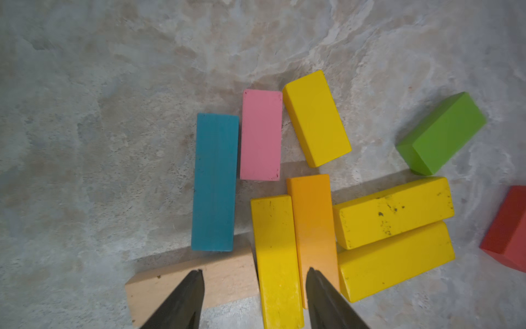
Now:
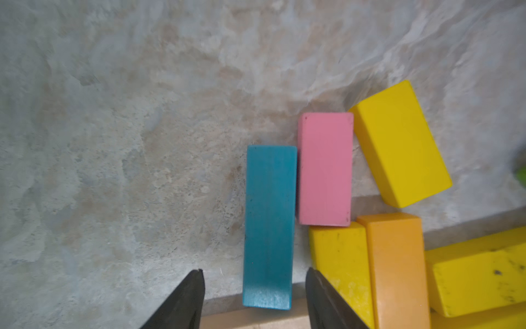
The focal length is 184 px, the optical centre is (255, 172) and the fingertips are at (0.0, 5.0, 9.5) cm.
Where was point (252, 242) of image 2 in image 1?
[200, 195]
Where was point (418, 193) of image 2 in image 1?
[328, 155]
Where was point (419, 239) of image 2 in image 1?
[328, 190]
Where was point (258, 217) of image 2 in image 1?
[205, 173]
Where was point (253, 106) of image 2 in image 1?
[205, 83]
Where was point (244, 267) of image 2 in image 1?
[193, 217]
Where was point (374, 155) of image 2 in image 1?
[299, 126]
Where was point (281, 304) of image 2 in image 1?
[224, 247]
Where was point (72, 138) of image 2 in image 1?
[22, 99]
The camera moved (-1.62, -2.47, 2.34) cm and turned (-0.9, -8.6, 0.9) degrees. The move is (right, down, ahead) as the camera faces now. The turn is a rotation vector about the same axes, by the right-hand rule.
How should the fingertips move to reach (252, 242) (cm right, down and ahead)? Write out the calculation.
Same point in image 1: (200, 195)
Lens distortion: small
Without the rotation = (200, 195) rotated by (0.9, 8.6, -0.9) degrees = (229, 192)
Shift in y = 192 - 242 = -50 px
Pixels from centre = 192 - 172 = 20 px
Depth = (focal length * move down - pixels from centre * move ahead) / shift = (184 * (-2.47) - 20 * 2.34) / (-50) = (-454.48 - 46.8) / (-50) = -501.28 / (-50) = 10.0 cm
Right of the camera ≈ -0.1 cm
Down from the camera ≈ 3.5 cm
Offset = (right, down, depth) - fingertips = (-0.1, 3.5, 10.0) - (0.0, 5.0, 9.5) = (-0.1, -1.5, 0.5) cm
Between the fingers? maybe
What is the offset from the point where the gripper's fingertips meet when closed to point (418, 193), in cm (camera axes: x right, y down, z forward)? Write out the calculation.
Same point in image 1: (328, 155)
Lens distortion: small
Without the rotation = (328, 155) rotated by (0.9, 8.6, -0.9) degrees = (362, 149)
Shift in x = 362 - 418 = -56 px
Pixels from centre = 362 - 255 = 107 px
Depth = (focal length * move right - pixels from centre * move ahead) / shift = (184 * (-1.62) - 107 * 2.34) / (-56) = (-298.08 - 250.38) / (-56) = -548.46 / (-56) = 9.8 cm
Right of the camera = (x - centre x) * depth / focal length = (418 - 255) * 9.8 / 184 = 8.7 cm
Down from the camera = (y - centre y) * depth / focal length = (193 - 172) * 9.8 / 184 = 1.1 cm
Offset = (right, down, depth) - fingertips = (8.7, 1.1, 9.8) - (0.0, 5.0, 9.5) = (8.7, -3.9, 0.3) cm
Between the fingers? no
